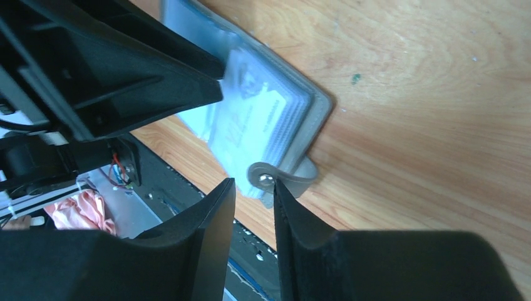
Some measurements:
The grey card holder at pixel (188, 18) is positioned to the gripper's left.
The along-axis distance from the fingertips to the grey card holder works out to 107 mm.
